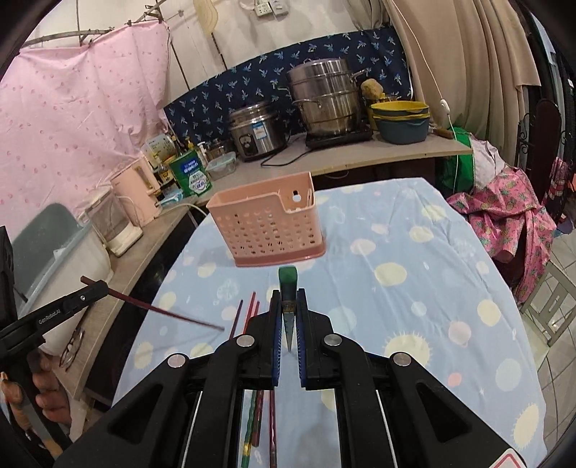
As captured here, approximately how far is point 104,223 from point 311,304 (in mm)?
872

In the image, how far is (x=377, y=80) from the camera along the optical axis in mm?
837

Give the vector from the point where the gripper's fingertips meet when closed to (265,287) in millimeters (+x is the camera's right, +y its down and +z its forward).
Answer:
(-43, 42, 254)

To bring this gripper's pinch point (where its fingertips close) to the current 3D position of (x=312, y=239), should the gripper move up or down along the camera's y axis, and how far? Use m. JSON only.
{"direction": "up", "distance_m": 0.040}

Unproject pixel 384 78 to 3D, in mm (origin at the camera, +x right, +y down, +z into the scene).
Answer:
(471, -808, 810)

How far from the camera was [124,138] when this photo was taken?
0.822 metres

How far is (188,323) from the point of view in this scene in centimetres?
36.1

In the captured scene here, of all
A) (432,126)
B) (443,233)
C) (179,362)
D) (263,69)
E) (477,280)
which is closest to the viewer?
(179,362)

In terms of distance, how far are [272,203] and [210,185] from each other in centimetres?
63.8

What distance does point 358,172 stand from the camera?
75.2 cm

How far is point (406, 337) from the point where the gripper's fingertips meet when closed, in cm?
20.5

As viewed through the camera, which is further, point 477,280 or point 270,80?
point 270,80

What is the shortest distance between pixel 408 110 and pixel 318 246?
1.949 ft

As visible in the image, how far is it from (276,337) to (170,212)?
810mm

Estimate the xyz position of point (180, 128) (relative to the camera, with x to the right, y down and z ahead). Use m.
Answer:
(-0.693, -0.721, 1.166)

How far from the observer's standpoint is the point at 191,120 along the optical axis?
1.131 m

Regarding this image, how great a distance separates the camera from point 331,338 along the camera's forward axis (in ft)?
0.239

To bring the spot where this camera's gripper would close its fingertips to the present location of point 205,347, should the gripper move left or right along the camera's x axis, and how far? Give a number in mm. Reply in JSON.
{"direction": "left", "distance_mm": 136}

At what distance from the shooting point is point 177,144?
1068mm

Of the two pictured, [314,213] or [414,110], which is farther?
[414,110]

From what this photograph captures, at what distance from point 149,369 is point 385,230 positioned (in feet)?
1.707

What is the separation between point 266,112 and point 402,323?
3.176ft

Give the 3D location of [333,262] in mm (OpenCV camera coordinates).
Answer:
(76, 36, 382)

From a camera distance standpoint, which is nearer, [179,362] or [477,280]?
[179,362]

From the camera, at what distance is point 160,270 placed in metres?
0.711

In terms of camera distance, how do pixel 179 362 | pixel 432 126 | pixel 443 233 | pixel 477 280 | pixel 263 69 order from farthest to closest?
pixel 263 69
pixel 432 126
pixel 443 233
pixel 477 280
pixel 179 362

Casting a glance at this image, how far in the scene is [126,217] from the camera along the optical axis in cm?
67.8
